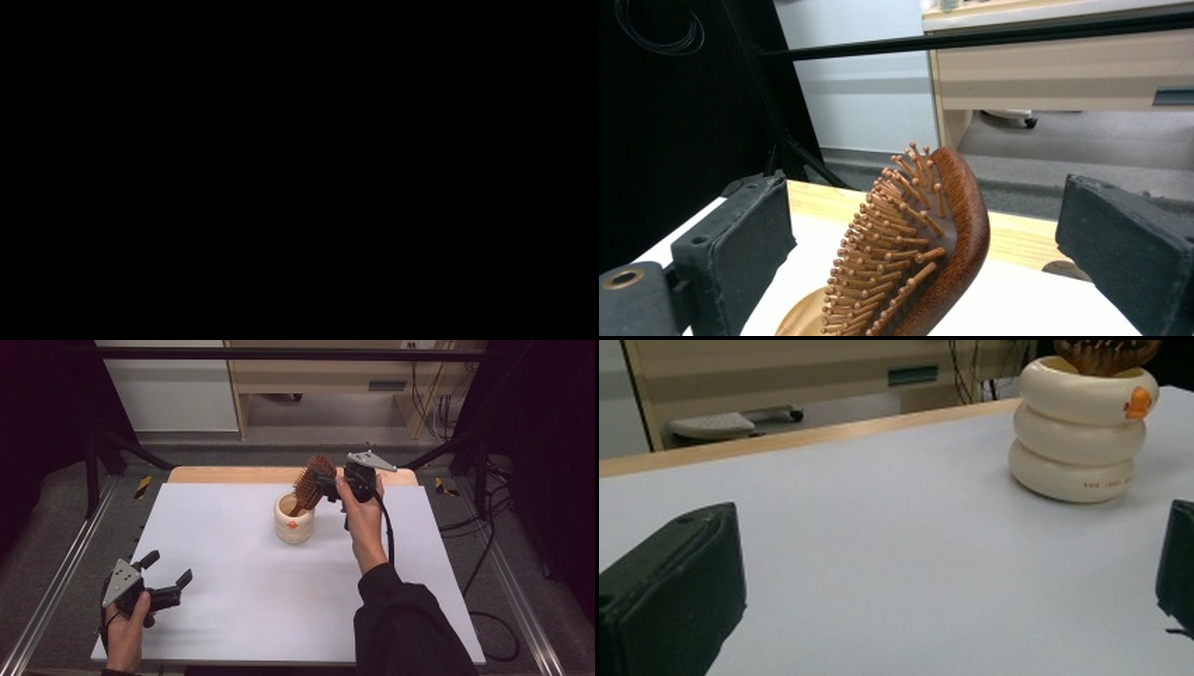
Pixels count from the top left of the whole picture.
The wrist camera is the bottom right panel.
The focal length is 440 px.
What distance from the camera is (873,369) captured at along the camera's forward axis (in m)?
1.558

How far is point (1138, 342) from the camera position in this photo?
1.075 feet

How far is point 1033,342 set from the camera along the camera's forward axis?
1745mm

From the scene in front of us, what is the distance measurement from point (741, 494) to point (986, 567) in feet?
0.662

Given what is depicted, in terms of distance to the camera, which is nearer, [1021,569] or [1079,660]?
[1079,660]

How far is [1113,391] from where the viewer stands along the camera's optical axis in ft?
0.975

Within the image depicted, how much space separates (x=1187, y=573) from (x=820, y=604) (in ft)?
0.640

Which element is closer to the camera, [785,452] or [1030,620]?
[1030,620]

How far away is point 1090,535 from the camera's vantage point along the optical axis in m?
0.309

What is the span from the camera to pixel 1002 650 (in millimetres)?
220

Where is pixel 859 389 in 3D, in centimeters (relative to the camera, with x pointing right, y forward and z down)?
(-13.5, 157.8, -42.9)

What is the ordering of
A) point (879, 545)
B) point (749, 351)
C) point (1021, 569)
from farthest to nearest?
1. point (749, 351)
2. point (879, 545)
3. point (1021, 569)

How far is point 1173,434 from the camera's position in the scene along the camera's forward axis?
0.487 metres

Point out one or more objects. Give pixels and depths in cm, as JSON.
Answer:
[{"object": "cup", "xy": [1083, 432], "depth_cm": 31.5}]

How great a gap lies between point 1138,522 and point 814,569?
0.238 m

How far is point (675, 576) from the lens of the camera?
2.61 inches

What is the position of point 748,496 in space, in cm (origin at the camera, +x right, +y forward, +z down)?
(-11.8, 35.0, -0.9)

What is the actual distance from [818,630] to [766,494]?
0.517 feet
